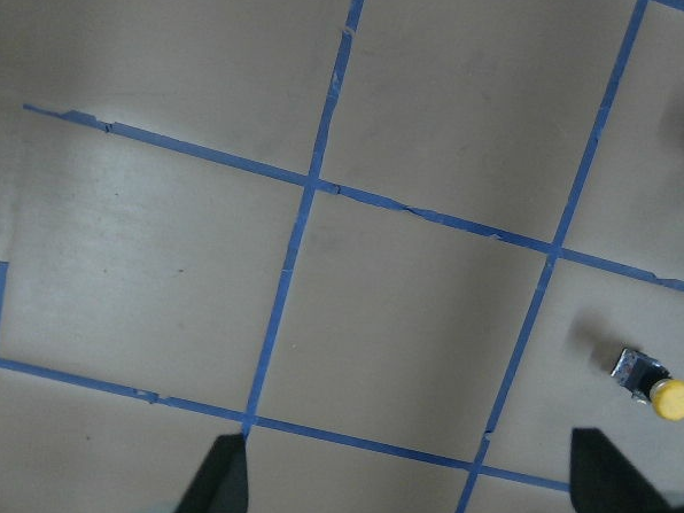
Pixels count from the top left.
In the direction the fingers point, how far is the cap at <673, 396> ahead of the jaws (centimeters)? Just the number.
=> 29.4
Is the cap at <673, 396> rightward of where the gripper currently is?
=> Yes.
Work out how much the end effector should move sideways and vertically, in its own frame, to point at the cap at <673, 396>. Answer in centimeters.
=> 25.5 right, then 10.2 down
